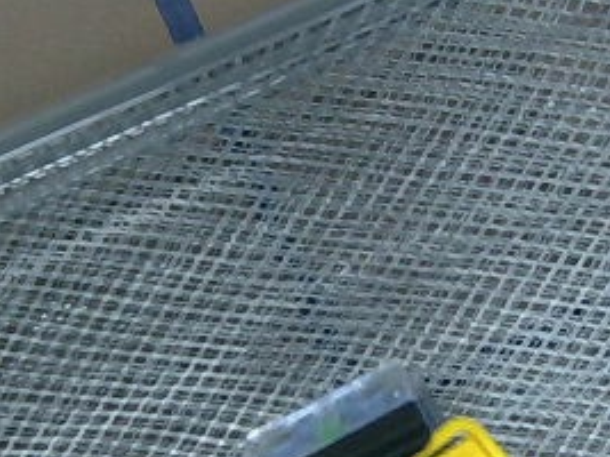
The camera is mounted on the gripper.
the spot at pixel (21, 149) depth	187 mm
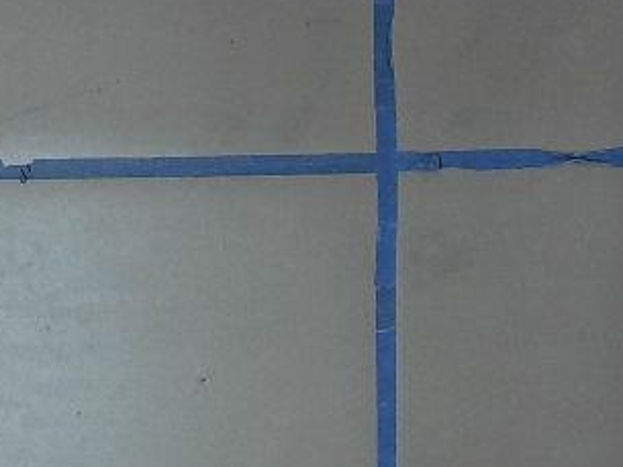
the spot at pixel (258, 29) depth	458 mm
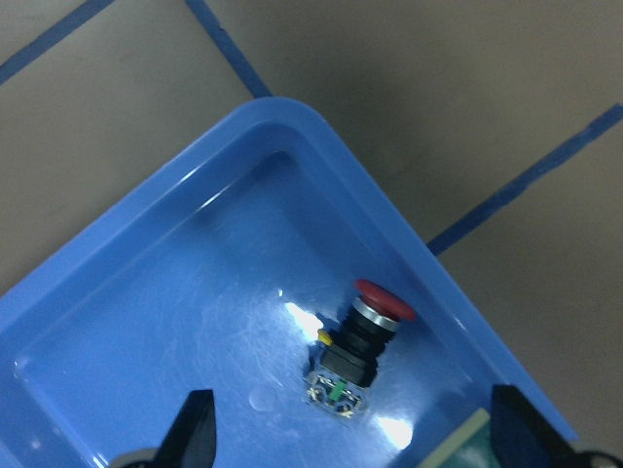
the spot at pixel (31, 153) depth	265 mm
